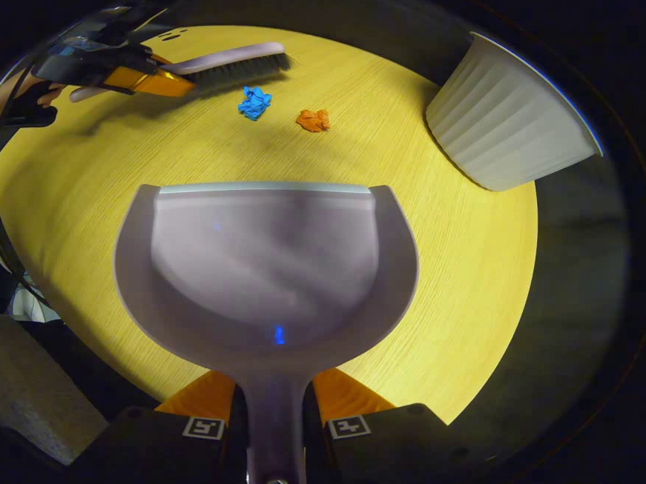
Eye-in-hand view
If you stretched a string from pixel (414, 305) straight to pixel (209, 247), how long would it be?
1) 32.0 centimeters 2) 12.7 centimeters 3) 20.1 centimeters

3

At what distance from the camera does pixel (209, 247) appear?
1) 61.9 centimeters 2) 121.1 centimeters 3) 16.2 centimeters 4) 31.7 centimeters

3

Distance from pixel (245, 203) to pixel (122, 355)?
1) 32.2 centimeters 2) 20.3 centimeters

2

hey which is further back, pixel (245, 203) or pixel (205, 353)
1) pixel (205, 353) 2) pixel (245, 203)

2

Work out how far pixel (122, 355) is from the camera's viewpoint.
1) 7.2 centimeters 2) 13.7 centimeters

2

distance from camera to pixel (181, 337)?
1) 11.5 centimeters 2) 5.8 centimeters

1

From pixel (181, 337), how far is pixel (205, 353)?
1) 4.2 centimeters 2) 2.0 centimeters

2

